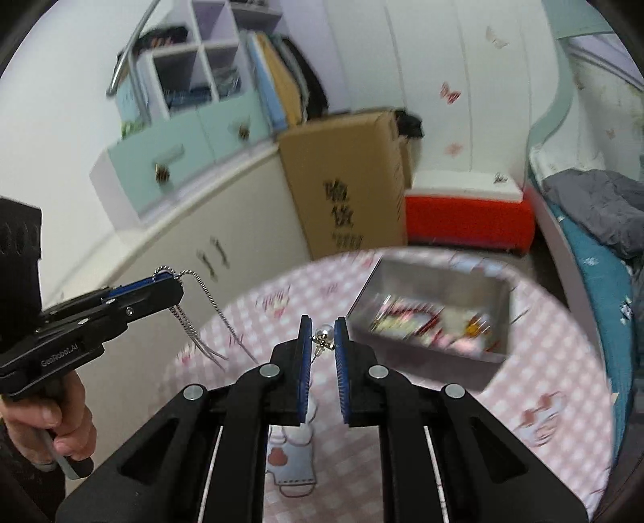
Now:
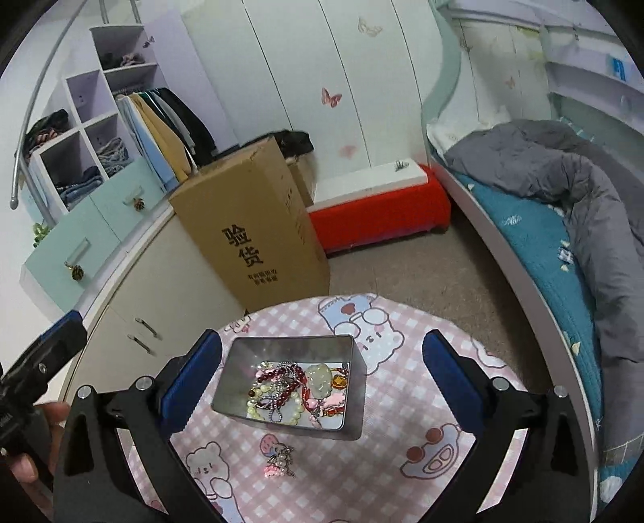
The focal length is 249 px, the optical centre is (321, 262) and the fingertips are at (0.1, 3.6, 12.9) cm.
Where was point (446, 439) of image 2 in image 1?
[554, 407]
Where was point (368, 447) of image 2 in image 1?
[490, 403]
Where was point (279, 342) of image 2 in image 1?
[420, 277]
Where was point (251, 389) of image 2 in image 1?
[374, 320]
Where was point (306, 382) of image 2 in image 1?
[439, 323]
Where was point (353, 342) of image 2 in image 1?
[504, 288]
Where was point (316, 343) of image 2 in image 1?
[458, 286]
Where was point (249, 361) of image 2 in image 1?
[383, 289]
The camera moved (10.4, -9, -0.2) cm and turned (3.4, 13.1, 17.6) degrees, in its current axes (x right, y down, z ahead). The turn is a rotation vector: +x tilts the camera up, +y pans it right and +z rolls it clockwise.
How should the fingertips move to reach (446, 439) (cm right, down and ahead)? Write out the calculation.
In image 1: (554, 407)
Lens distortion: too large to triangulate
Depth by eye ≈ 16.9 cm
Right of the camera ≈ 11.9 cm
Down from the camera ≈ 16.9 cm
Offset = (right, down, depth) − fingertips = (11.9, 16.9, 16.9) − (0.1, 3.6, 12.9) = (11.8, 13.3, 4.0) cm
Is that point where the fingertips would close? no
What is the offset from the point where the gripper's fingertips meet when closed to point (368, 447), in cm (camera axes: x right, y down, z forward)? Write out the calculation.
In image 1: (490, 403)
Lens distortion: too large to triangulate
Depth by eye ≈ 19.2 cm
Right of the camera ≈ 4.6 cm
Down from the camera ≈ 18.3 cm
Offset = (right, down, depth) − fingertips = (4.6, 18.3, 19.2) − (0.1, 3.6, 12.9) = (4.5, 14.7, 6.3) cm
Is that point where the fingertips would close? no
